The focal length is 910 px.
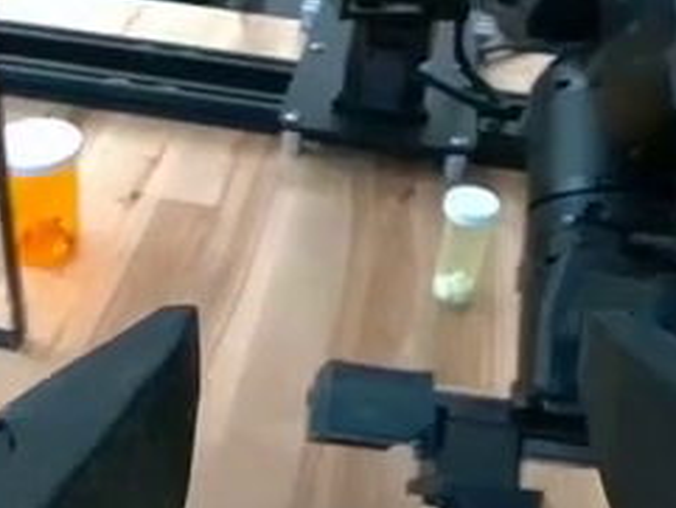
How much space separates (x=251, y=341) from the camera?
1.462 ft

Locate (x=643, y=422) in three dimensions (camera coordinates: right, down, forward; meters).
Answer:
(0.031, 0.017, 0.093)

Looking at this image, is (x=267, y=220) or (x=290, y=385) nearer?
(x=290, y=385)

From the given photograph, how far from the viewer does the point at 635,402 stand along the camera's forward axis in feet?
0.310

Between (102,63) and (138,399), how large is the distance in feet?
1.923

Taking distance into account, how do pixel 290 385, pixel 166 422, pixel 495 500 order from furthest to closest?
1. pixel 290 385
2. pixel 495 500
3. pixel 166 422

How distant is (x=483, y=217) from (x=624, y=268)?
0.624 feet

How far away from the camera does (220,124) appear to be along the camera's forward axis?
600mm

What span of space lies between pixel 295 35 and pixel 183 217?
9.66 inches

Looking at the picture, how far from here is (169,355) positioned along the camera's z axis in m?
0.090

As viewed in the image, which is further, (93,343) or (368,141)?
(368,141)

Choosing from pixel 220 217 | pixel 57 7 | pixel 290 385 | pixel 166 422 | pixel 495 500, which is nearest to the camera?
pixel 166 422

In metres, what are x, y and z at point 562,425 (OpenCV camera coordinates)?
(0.060, 0.045, 0.247)

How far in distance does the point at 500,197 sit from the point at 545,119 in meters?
0.269

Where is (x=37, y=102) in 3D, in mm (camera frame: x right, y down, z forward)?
(-201, -102, 601)

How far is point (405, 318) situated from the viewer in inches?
18.47

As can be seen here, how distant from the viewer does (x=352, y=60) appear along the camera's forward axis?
0.575m

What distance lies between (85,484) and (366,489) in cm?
32.8

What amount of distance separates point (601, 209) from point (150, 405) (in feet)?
0.674

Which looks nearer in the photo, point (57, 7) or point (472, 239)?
point (472, 239)

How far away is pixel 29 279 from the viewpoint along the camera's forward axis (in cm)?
46.6

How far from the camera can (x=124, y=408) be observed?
0.077 m

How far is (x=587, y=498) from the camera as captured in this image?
390mm
